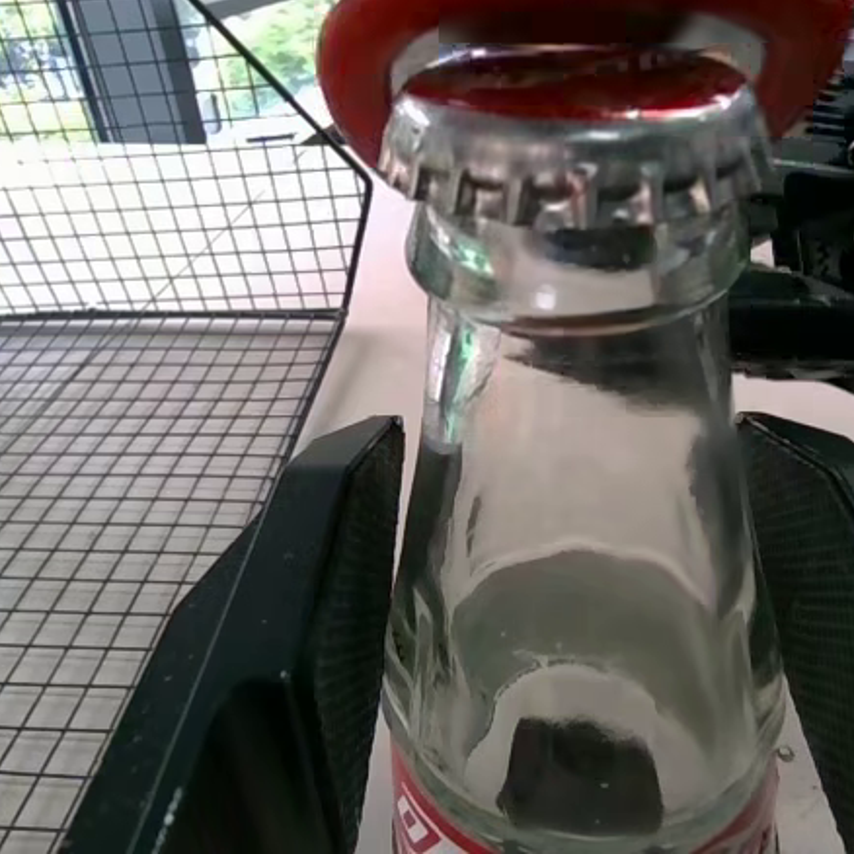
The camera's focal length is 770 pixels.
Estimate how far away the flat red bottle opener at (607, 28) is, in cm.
6.5
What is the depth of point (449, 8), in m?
0.062
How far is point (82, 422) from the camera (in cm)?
31.7
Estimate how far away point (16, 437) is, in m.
0.310
